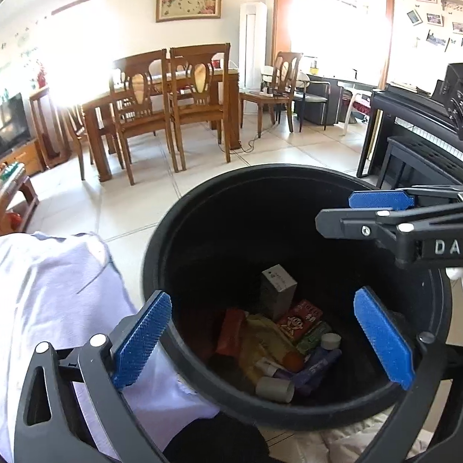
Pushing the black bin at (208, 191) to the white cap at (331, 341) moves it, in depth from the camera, farther
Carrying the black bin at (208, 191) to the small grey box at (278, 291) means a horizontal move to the right in the frame.
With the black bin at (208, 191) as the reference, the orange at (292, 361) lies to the right in the picture.
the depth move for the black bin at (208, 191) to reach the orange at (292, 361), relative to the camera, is farther
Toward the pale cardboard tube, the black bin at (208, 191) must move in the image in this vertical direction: down.
